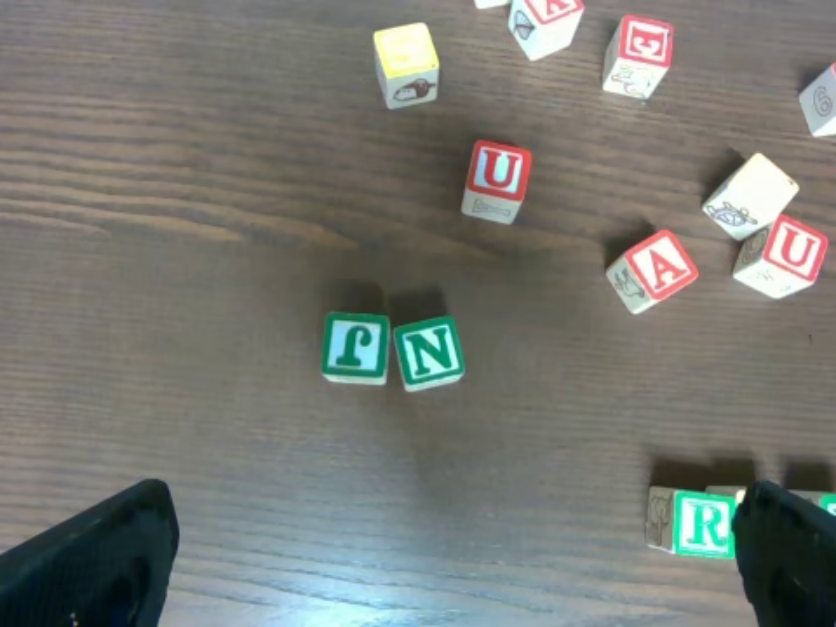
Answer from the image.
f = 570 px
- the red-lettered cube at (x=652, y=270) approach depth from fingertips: 8 inches
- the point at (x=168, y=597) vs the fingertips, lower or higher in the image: lower
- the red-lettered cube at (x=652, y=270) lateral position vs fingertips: 4 inches right
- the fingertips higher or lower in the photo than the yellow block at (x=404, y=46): lower
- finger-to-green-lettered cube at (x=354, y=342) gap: 7 inches
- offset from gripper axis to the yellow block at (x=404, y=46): 1 inch left and 3 inches up
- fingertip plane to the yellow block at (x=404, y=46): 10 inches
